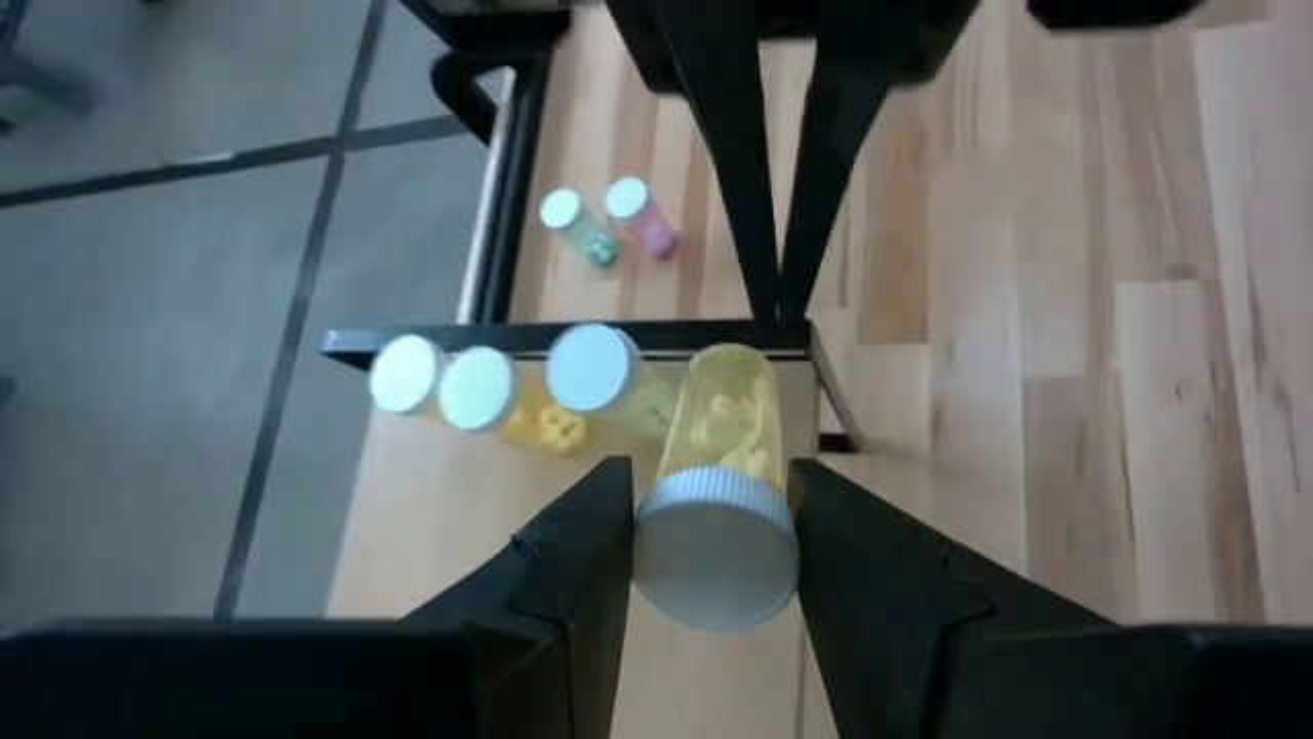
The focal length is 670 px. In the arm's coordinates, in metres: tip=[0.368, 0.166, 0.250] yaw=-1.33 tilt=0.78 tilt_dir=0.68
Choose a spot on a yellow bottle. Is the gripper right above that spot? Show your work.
Yellow bottle: at (604, 382)
Where the gripper would land: (721, 490)
Offset right in the picture ≈ -0.050 m
Offset up in the picture ≈ 0.042 m
Picture right, in the arm's axes = (cos(yaw), sin(yaw)) = (cos(-1.33), sin(-1.33)) = (0.238, -0.971)
Picture up, in the arm's axes = (-sin(yaw), cos(yaw)) = (0.971, 0.238)
Move = offset right * picture right + offset up * picture up = -0.050 * (0.238, -0.971) + 0.042 * (0.971, 0.238) = (0.029, 0.059) m
Target = tip + move = (0.368, 0.166) + (0.029, 0.059) = (0.397, 0.225) m
Length of the move = sqrt(0.029^2 + 0.059^2) = 0.066 m
Lined up (within 0.02 m)? 0.066 >= 0.02, so no
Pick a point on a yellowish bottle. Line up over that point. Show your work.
Yellowish bottle: at (712, 524)
Where the gripper would land: (721, 490)
Offset right in the picture ≈ 0.004 m
Offset up in the picture ≈ -0.007 m
Picture right, in the arm's axes = (cos(yaw), sin(yaw)) = (cos(-1.33), sin(-1.33)) = (0.238, -0.971)
Picture up, in the arm's axes = (-sin(yaw), cos(yaw)) = (0.971, 0.238)
Move = offset right * picture right + offset up * picture up = 0.004 * (0.238, -0.971) + (-0.007) * (0.971, 0.238) = (-0.006, -0.006) m
Target = tip + move = (0.368, 0.166) + (-0.006, -0.006) = (0.362, 0.160) m
Length of the move = sqrt((-0.006)^2 + (-0.006)^2) = 0.008 m
Lined up to begin with (within 0.02 m)? 0.008 < 0.02, so yes
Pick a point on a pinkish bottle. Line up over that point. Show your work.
Pinkish bottle: at (630, 206)
Where the gripper would land: (721, 490)
Offset right in the picture ≈ -0.110 m
Offset up in the picture ≈ 0.201 m
Picture right, in the arm's axes = (cos(yaw), sin(yaw)) = (cos(-1.33), sin(-1.33)) = (0.238, -0.971)
Picture up, in the arm's axes = (-sin(yaw), cos(yaw)) = (0.971, 0.238)
Move = offset right * picture right + offset up * picture up = -0.110 * (0.238, -0.971) + 0.201 * (0.971, 0.238) = (0.169, 0.155) m
Target = tip + move = (0.368, 0.166) + (0.169, 0.155) = (0.537, 0.321) m
Length of the move = sqrt(0.169^2 + 0.155^2) = 0.229 m
Lined up to begin with (within 0.02 m)? 0.229 >= 0.02, so no
